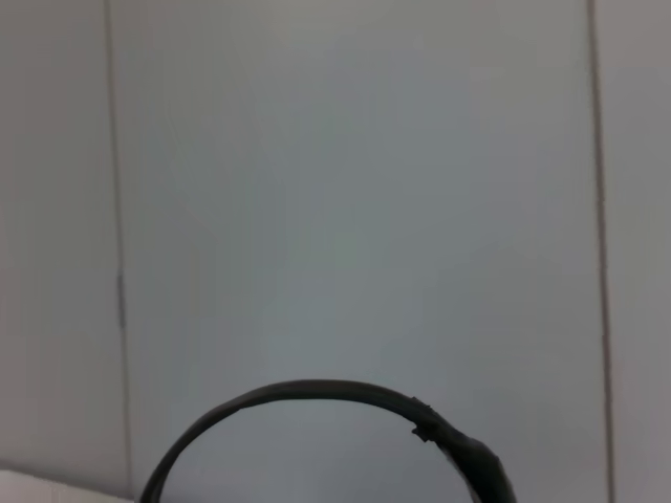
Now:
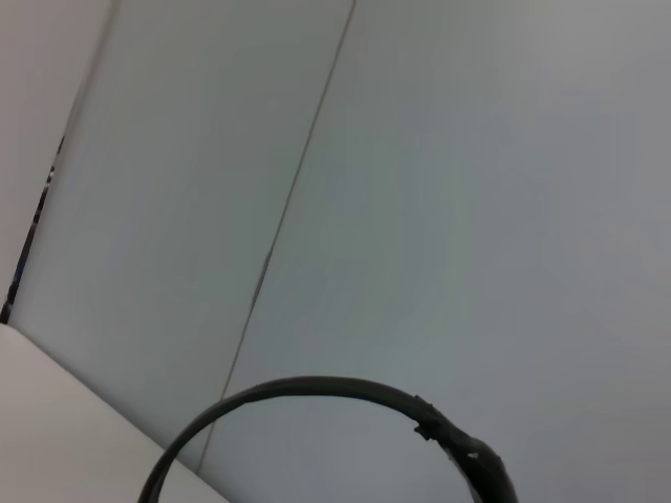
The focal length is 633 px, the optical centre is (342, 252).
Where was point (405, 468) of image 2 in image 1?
[299, 416]
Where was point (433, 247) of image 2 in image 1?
[255, 214]
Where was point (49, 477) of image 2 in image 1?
out of view
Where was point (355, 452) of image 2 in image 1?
[252, 421]
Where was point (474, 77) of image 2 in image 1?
[235, 50]
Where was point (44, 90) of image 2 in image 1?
out of view
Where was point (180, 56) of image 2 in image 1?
out of view
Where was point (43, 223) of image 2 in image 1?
out of view
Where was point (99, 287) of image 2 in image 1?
out of view
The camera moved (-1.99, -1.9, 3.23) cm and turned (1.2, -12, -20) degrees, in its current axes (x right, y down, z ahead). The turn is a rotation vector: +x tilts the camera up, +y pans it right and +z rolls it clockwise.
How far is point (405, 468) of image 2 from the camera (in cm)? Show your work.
Same point in image 1: (299, 416)
Lens distortion: small
With the camera's turn undone = (299, 416) rotated by (-1.2, 12, 20) degrees = (373, 428)
Parallax in y = 428 − 468 = -40 px
Pixels from centre = 428 − 252 = 176 px
Depth = (focal length × move down − pixels from centre × move ahead) / parallax = (633 × (-1.9) − 176 × 3.23) / (-40) = (-1202.7 − 568.48) / (-40) = -1771.18 / (-40) = 44.3 cm
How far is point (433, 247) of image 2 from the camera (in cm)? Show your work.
Same point in image 1: (255, 214)
Lens distortion: small
With the camera's turn undone = (255, 214) rotated by (-1.2, 12, 20) degrees = (401, 223)
Parallax in x = 401 − 433 = -32 px
Pixels from centre = 401 − 342 = 59 px
Depth = (focal length × move right − pixels from centre × move ahead) / parallax = (633 × (-1.99) − 59 × 3.23) / (-32) = (-1259.67 − 190.57) / (-32) = -1450.24 / (-32) = 45.3 cm
